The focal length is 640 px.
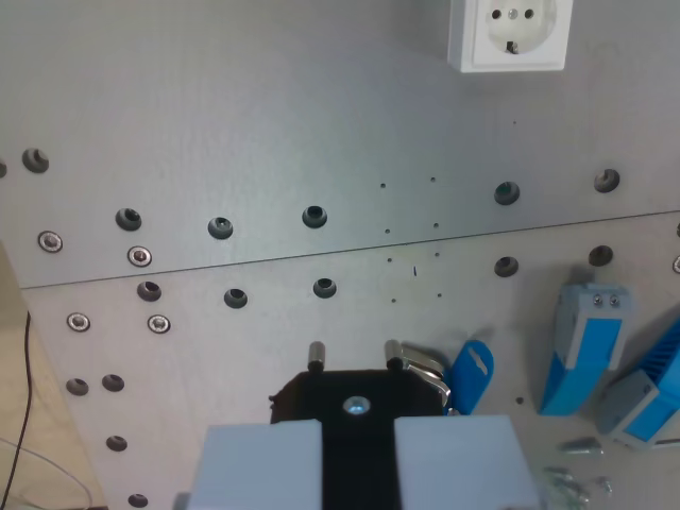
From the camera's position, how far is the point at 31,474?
184.4cm

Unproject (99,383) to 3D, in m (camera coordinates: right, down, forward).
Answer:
(-0.202, 0.096, 0.541)

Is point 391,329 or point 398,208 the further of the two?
point 391,329

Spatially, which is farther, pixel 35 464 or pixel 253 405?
pixel 35 464

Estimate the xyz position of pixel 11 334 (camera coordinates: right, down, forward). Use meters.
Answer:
(-0.830, 0.165, 1.637)

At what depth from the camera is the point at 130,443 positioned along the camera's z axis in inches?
22.58

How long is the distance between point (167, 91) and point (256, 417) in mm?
280

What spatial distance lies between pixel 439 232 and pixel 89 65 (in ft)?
0.86

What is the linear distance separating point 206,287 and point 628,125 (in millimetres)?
324

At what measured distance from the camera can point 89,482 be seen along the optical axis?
6.116ft

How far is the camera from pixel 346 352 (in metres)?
0.53

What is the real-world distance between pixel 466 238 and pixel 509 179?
0.05 metres

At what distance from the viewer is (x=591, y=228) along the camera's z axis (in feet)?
1.57

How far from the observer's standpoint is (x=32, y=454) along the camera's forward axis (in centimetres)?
180.9

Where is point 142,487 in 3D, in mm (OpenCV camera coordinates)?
(-182, 201, 598)

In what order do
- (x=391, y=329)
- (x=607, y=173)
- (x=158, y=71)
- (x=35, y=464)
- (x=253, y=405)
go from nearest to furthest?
(x=158, y=71)
(x=607, y=173)
(x=391, y=329)
(x=253, y=405)
(x=35, y=464)

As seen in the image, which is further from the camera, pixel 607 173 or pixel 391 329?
pixel 391 329

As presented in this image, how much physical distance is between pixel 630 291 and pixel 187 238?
32.3 cm

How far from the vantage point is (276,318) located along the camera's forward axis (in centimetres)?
51.2

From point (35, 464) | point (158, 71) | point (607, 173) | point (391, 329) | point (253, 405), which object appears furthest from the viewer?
point (35, 464)

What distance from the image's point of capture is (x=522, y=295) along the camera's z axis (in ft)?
1.66

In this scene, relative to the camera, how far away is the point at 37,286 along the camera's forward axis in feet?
1.63

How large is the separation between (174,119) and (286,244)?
11.8 cm
